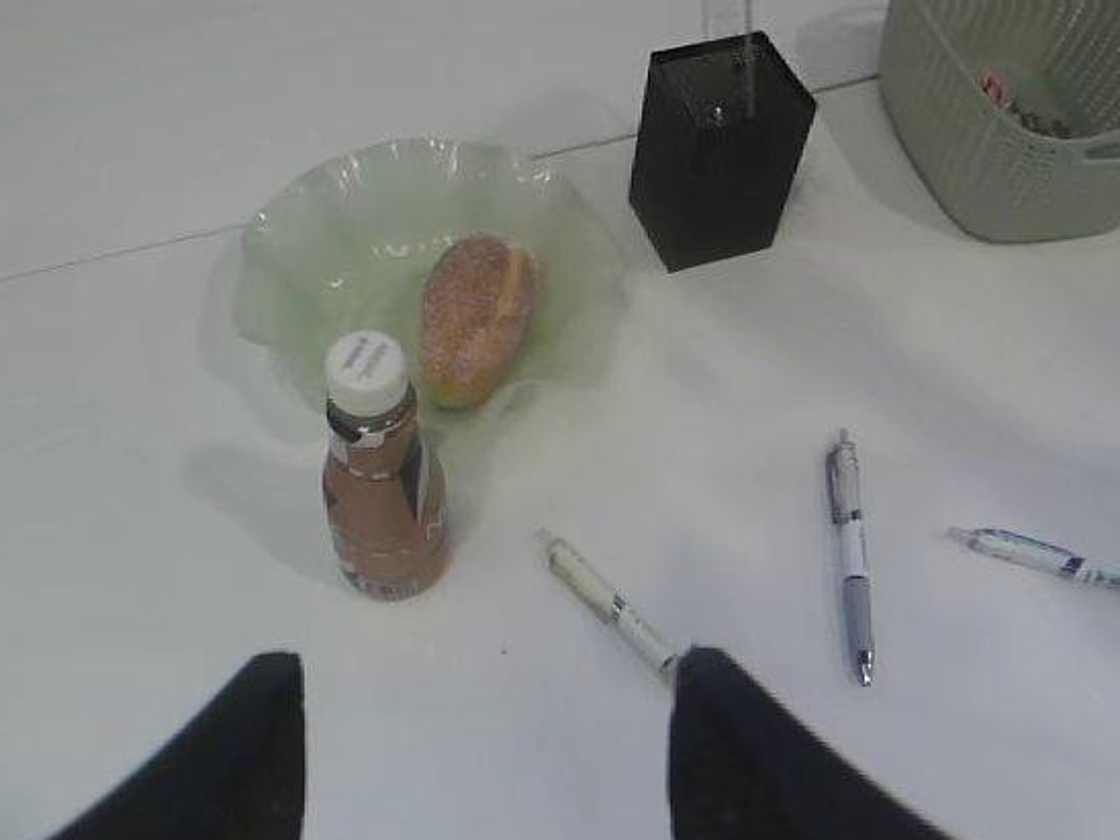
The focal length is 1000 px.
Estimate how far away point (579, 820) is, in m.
0.454
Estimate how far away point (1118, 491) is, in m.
0.540
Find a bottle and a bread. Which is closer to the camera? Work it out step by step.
Bottle: at (381, 481), depth ≈ 42.8 cm
Bread: at (481, 291), depth ≈ 54.6 cm
Compare the depths: 42.8 < 54.6
Answer: bottle
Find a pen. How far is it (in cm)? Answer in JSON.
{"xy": [845, 481], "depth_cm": 53.6}
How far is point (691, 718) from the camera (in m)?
0.108
